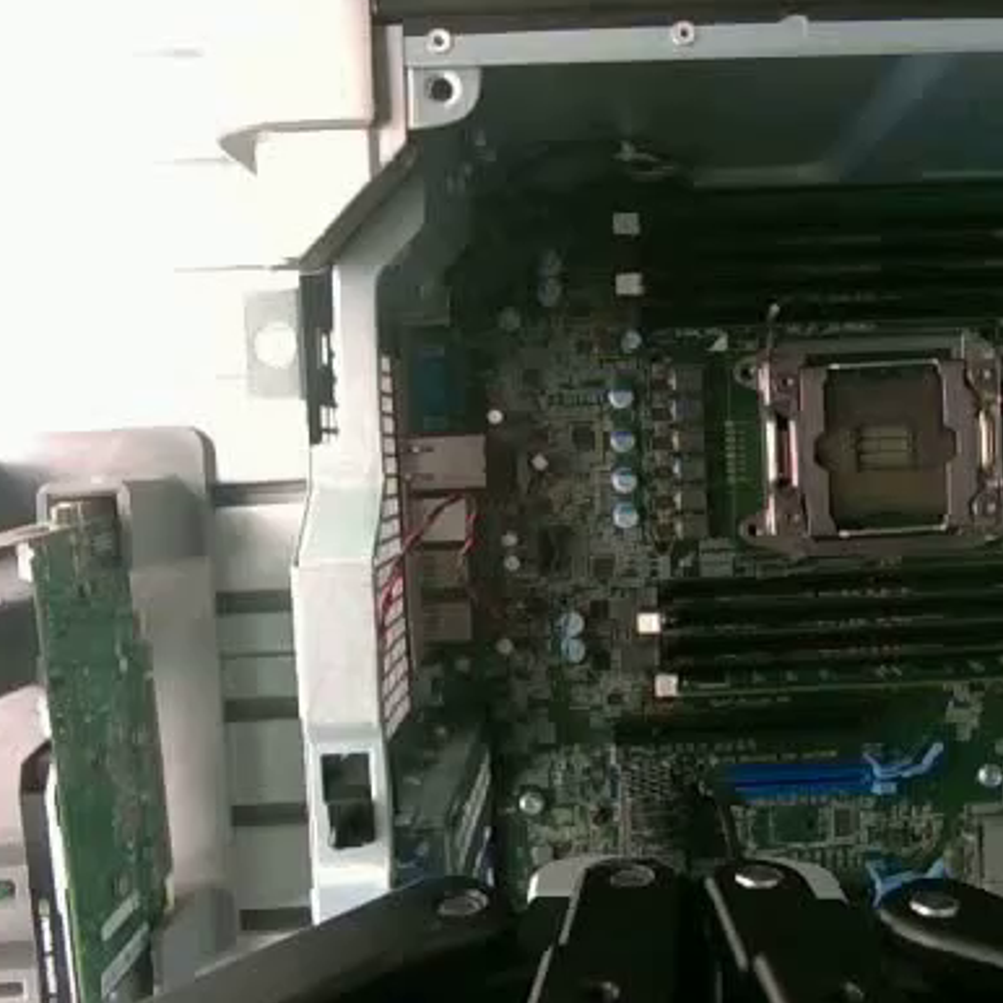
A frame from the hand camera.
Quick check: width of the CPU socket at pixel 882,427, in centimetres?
8.4 centimetres
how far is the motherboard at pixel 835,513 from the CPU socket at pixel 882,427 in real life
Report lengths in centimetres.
3.4 centimetres
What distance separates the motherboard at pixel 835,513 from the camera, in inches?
14.1 inches
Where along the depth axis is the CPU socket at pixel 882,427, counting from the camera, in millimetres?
359 millimetres
